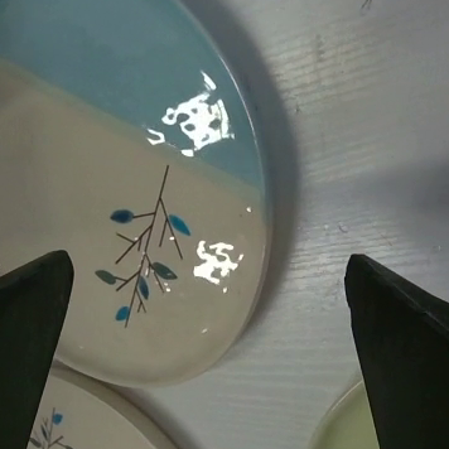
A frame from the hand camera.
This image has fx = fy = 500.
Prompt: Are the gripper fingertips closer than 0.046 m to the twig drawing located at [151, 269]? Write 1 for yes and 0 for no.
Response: 0

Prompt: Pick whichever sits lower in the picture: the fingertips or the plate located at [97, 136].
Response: the fingertips

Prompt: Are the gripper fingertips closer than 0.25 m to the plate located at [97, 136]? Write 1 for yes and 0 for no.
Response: 1

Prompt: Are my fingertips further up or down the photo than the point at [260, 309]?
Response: up

